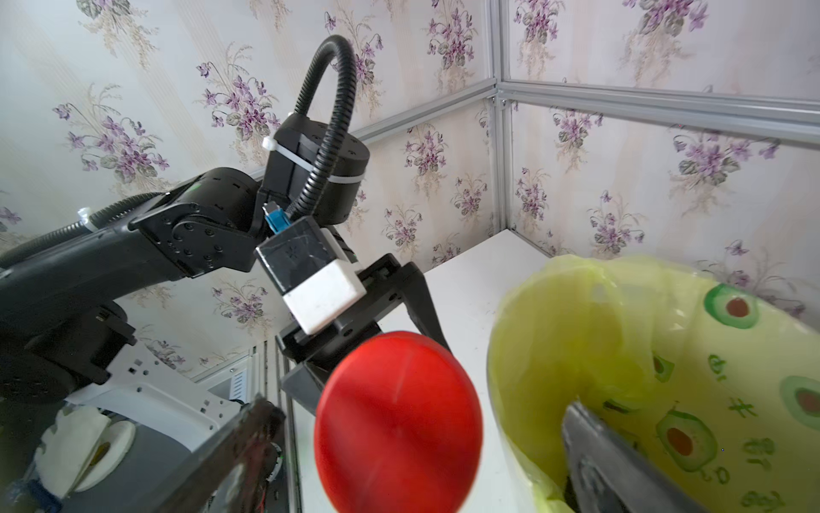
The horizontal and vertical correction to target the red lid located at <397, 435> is 0.006 m to the left and 0.013 m down.
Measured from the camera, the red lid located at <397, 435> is 0.104 m away.
